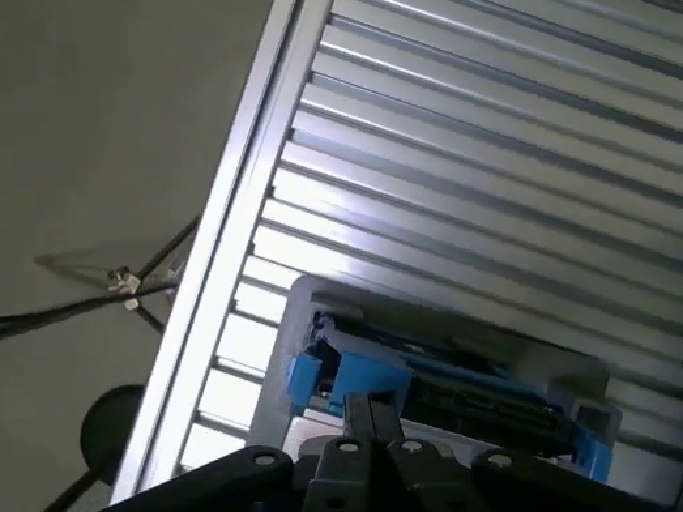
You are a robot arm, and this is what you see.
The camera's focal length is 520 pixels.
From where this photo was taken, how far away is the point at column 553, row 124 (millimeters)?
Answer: Maybe 340 mm.
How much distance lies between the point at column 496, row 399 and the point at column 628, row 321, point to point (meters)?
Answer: Estimated: 0.197 m.
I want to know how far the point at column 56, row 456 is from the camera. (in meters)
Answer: 1.180 m from the camera.
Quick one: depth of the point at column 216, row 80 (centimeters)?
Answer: The depth is 113.8 cm.
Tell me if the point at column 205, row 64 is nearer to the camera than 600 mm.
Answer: no
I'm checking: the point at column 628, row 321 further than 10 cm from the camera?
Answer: yes
